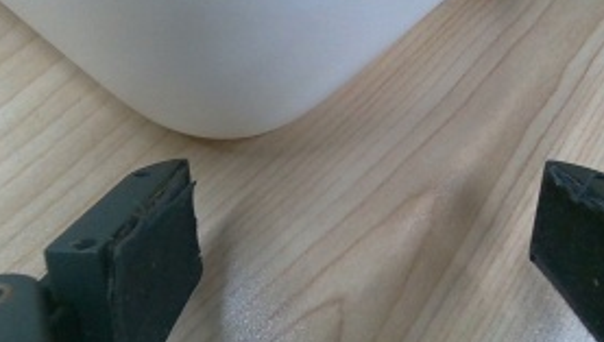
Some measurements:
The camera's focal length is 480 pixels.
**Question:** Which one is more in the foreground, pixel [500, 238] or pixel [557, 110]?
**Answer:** Pixel [500, 238].

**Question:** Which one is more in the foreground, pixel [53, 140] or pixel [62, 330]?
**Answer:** Pixel [62, 330].

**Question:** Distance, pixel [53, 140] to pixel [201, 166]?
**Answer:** Around 1.5 inches.

